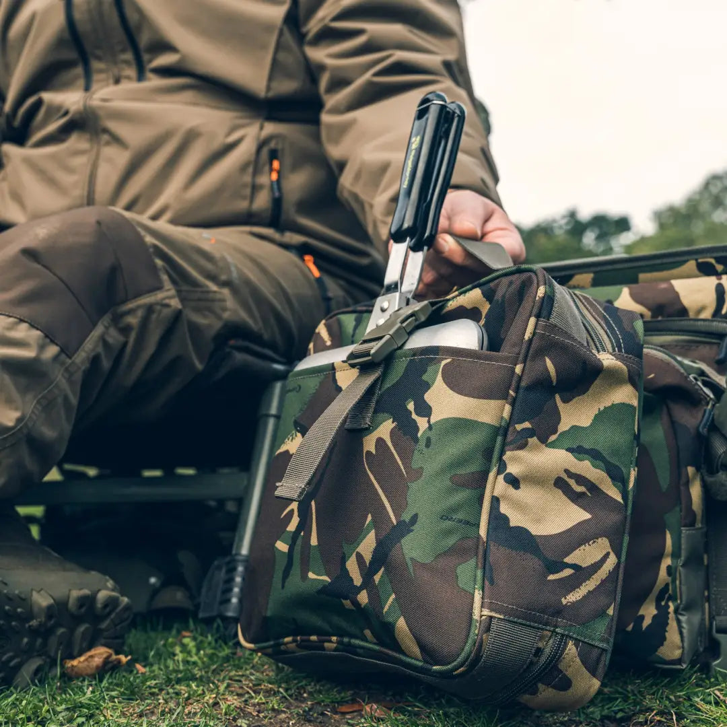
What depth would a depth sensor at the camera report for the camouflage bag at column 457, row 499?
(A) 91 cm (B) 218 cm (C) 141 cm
(A) 91 cm
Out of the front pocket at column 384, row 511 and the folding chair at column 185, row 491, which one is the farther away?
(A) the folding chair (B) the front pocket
(A) the folding chair
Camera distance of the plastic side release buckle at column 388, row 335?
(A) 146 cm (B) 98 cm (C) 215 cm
(B) 98 cm
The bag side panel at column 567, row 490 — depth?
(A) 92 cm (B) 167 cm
(A) 92 cm
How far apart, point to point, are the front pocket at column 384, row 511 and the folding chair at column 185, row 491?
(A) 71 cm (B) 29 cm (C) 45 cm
(C) 45 cm
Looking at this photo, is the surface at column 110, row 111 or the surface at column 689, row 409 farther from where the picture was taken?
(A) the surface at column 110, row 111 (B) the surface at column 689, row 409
(A) the surface at column 110, row 111
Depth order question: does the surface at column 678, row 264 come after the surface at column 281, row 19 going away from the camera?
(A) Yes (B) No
(B) No
